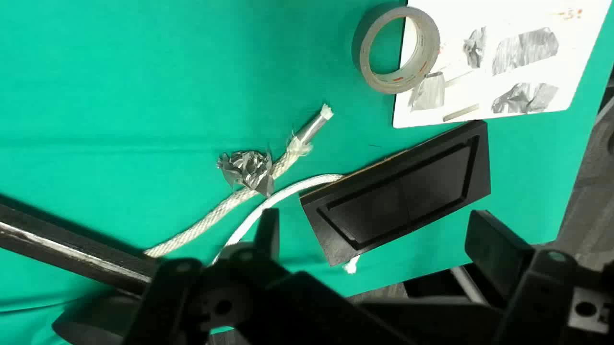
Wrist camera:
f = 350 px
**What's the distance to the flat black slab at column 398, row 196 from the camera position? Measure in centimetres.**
56.8

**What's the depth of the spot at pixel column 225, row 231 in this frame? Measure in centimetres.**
55.0

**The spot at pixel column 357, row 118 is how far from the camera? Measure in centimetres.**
50.9

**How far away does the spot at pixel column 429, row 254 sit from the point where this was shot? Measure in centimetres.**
68.7

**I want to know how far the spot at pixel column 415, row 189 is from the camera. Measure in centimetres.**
56.9

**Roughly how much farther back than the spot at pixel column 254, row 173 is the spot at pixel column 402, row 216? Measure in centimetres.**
10.6

